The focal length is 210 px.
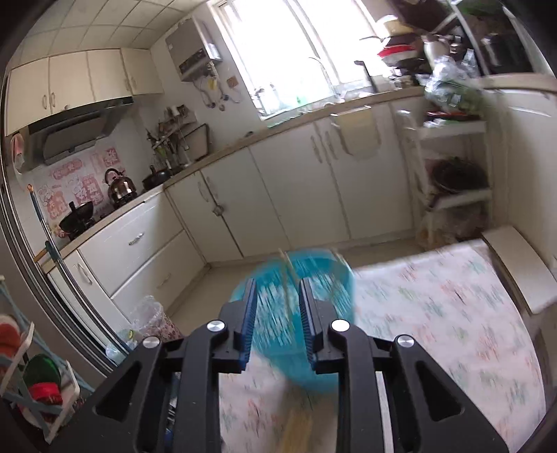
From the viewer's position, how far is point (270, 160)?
109.2 cm

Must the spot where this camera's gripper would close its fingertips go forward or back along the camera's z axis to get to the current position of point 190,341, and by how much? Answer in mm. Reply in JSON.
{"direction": "back", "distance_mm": 62}

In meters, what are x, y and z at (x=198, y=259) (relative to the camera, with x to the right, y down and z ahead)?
(-0.633, 0.203, 1.595)

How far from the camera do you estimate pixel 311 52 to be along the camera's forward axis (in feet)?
3.772

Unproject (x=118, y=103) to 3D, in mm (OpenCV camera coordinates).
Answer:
(-1193, -973, 1030)

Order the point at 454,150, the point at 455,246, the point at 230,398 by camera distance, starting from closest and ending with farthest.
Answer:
the point at 230,398
the point at 455,246
the point at 454,150

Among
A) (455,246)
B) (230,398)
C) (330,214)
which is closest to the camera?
(230,398)

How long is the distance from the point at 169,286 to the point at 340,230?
1171 mm

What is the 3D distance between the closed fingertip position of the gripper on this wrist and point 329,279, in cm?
9.5

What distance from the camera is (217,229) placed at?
4.744ft

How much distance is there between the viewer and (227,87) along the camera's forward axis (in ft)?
4.569

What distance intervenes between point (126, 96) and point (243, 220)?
1395 millimetres

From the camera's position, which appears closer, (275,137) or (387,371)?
(387,371)

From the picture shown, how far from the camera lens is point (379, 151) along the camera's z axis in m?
0.889

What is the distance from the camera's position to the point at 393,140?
836 millimetres

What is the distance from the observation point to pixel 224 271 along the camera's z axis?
1.563m

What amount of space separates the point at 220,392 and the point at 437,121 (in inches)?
38.57

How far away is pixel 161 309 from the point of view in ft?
2.985

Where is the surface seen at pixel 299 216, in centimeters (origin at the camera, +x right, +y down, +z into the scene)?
(11.8, -9.7, 122.2)

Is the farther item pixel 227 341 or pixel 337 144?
pixel 337 144

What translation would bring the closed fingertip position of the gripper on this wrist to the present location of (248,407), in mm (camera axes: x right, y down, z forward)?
(-47, 221, 110)

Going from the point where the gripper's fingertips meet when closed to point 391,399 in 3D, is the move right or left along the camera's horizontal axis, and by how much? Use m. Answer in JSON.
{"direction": "right", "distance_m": 0.039}

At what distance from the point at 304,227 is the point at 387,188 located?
0.521m

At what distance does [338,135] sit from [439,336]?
85.6cm

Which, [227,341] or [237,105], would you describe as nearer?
[227,341]

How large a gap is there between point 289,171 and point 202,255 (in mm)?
998

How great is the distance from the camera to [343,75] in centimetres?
118.9
